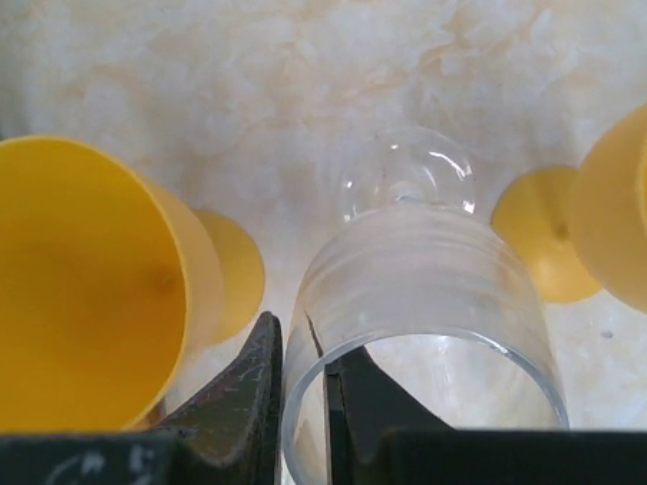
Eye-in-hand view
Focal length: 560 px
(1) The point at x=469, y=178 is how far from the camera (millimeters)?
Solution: 310
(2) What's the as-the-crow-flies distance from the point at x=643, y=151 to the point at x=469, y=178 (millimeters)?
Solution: 164
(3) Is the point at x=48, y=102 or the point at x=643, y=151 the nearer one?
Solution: point at x=643, y=151
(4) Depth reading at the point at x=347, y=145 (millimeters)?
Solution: 313
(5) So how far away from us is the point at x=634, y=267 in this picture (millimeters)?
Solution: 160
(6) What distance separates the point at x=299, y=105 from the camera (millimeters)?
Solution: 315
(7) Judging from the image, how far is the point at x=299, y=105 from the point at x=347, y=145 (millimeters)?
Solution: 35
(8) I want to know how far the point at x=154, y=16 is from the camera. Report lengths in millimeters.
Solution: 319
